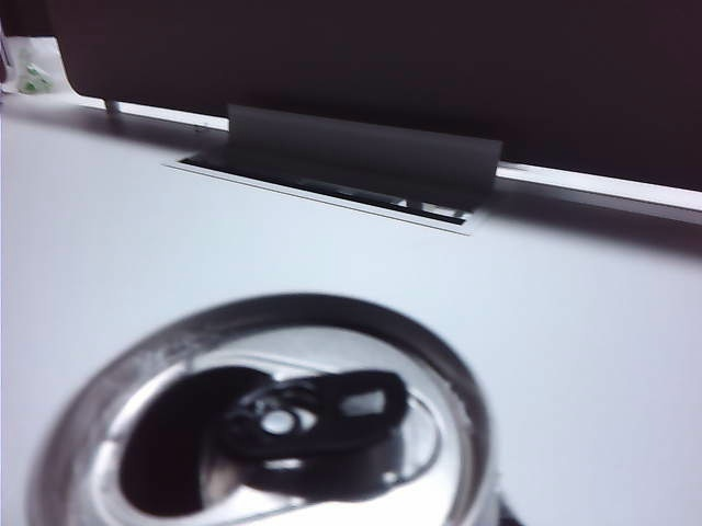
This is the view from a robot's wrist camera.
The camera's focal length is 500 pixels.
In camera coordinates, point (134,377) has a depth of 27.3 cm.
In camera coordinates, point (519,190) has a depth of 52.7 cm.
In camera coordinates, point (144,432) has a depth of 24.1 cm.
